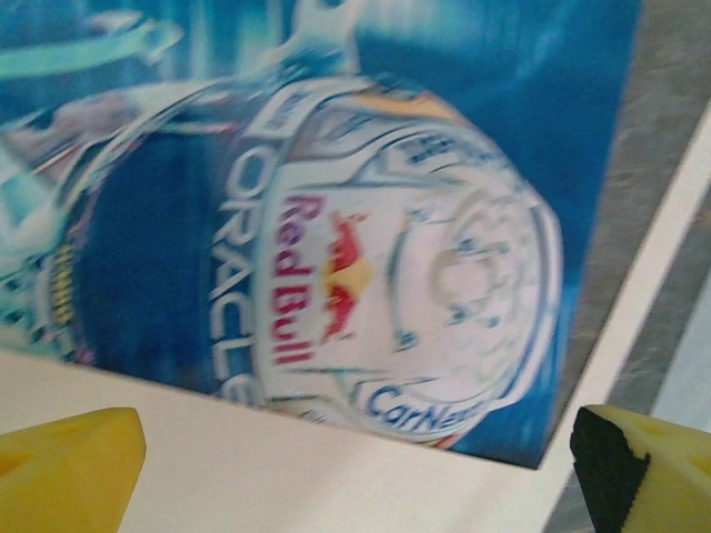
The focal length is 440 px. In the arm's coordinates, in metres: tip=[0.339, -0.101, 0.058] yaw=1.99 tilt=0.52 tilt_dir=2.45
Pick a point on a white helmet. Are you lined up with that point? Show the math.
White helmet: at (378, 267)
Spot straight below the gripper: (290, 353)
Gap right in the image ~ 0.030 m
Gap up in the image ~ 0.023 m
Image right, in the arm's axes = (cos(yaw), sin(yaw)) = (cos(1.99), sin(1.99)) = (-0.407, 0.913)
Image up, in the arm's axes = (-sin(yaw), cos(yaw)) = (-0.913, -0.407)
Move = gap right * image right + gap up * image up = 0.030 * (-0.407, 0.913) + 0.023 * (-0.913, -0.407) = (-0.033, 0.018) m
New position = tip + move = (0.339, -0.101) + (-0.033, 0.018) = (0.306, -0.083) m
Length of the move = sqrt((-0.033)**2 + 0.018**2) = 0.038 m
Lined up (within 0.02 m)? 0.038 >= 0.02, so no
